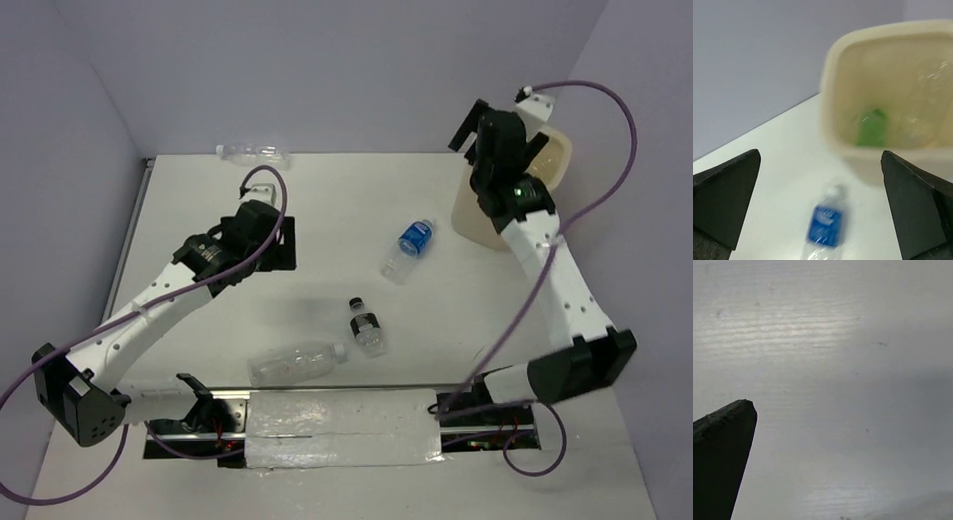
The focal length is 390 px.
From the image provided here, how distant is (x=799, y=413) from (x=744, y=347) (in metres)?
0.073

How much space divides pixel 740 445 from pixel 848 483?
8.80 inches

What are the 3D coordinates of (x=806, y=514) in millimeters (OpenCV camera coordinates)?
(-14, 110, 359)

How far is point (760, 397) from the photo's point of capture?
0.348 m

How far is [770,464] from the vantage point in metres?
0.355

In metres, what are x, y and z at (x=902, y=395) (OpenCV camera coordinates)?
(0.070, 0.005, 0.338)

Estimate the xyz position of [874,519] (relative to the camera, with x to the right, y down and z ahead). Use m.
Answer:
(0.047, 0.116, 0.355)

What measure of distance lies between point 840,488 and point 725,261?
21.8 centimetres

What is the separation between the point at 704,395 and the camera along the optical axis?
1.153 ft

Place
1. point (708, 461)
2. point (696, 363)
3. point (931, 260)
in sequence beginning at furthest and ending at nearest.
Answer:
point (696, 363) → point (931, 260) → point (708, 461)

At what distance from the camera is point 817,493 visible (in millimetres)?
356

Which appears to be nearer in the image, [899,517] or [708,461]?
[708,461]

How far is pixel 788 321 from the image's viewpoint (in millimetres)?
338

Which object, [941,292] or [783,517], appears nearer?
[941,292]

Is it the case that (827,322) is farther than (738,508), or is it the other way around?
(738,508)

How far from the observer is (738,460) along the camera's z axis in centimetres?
14.3

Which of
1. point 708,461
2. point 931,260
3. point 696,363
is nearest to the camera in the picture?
point 708,461

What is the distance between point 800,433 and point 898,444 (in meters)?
0.086

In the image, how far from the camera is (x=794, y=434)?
0.350 metres

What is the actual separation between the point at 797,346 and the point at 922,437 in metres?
0.135

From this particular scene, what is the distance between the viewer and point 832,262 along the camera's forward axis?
12.94 inches

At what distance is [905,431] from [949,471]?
54 mm

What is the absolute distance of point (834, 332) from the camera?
1.103 feet
